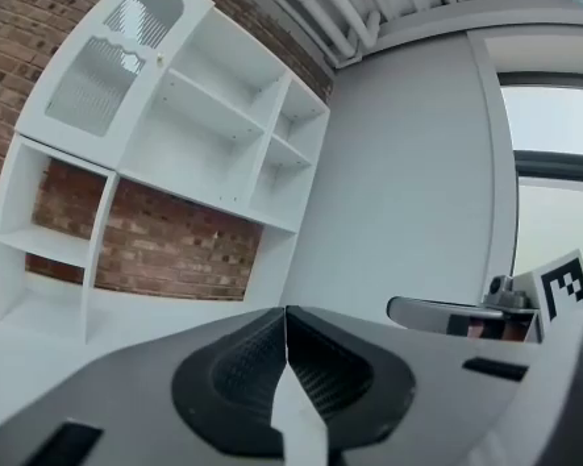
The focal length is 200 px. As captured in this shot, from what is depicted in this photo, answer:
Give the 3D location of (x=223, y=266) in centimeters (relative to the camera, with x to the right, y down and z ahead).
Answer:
(-34.6, 17.7, 98.2)

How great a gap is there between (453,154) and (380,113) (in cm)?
51.1

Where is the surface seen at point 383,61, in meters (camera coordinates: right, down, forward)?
(0.697, -1.215, 1.053)

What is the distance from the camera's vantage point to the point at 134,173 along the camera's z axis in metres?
0.408

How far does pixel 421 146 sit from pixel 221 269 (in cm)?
120.4

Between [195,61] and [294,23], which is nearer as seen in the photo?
[195,61]

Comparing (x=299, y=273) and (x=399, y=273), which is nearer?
(x=399, y=273)

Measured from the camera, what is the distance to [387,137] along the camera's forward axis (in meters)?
0.992

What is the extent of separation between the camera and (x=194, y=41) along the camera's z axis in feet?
1.704

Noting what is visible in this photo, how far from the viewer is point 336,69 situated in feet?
4.353

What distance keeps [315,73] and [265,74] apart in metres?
0.747

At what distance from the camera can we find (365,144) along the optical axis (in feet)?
3.547

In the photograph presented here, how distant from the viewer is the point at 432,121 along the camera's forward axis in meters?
0.829

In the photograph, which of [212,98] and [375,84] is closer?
[212,98]

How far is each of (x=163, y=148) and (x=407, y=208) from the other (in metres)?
1.089

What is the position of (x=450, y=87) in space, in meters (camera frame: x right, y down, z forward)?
(0.906, -0.764, 0.757)

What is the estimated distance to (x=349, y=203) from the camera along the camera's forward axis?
109.6 cm

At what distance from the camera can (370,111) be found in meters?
1.085

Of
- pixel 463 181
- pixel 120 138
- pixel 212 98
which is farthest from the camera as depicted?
pixel 463 181

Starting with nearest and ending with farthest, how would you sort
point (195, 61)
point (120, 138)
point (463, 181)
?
point (120, 138) < point (195, 61) < point (463, 181)

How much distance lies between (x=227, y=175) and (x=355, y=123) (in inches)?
36.23

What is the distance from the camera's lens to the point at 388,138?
989 millimetres

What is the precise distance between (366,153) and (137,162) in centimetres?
113.7
